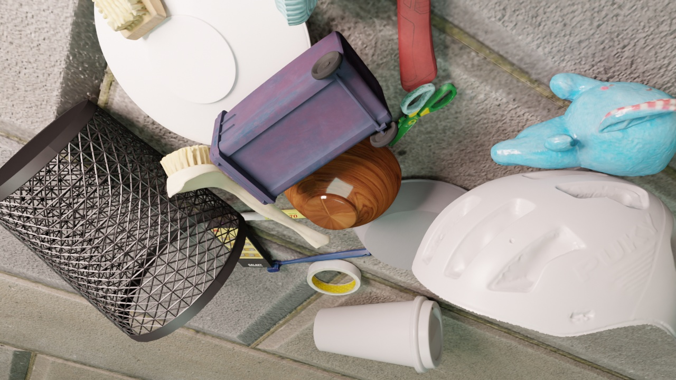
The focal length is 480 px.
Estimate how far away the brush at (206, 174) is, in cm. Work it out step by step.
Edges: (166, 180), (329, 237)
True size across the view ≈ 22.4 cm
Apparent size = √((329 - 166)² + (237 - 180)²) = 173 px
Distance = focal length × true size / apparent size = 480 × 22.4 / 173 = 62.2 cm
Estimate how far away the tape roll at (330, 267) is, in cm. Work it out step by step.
Edges: (306, 277), (360, 277)
True size across the view ≈ 9.5 cm
Apparent size = 360 - 306 = 54 px
Distance = focal length × true size / apparent size = 480 × 9.5 / 54 = 84.4 cm
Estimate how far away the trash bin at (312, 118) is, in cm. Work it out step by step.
Edges: (227, 175), (370, 71)
True size across the view ≈ 16.9 cm
Apparent size = √((370 - 227)² + (175 - 71)²) = 177 px
Distance = focal length × true size / apparent size = 480 × 16.9 / 177 = 45.8 cm
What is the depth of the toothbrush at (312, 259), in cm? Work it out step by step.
Edges: (267, 267), (367, 250)
True size across the view ≈ 17.0 cm
Apparent size = √((367 - 267)² + (267 - 250)²) = 101 px
Distance = focal length × true size / apparent size = 480 × 17.0 / 101 = 80.8 cm
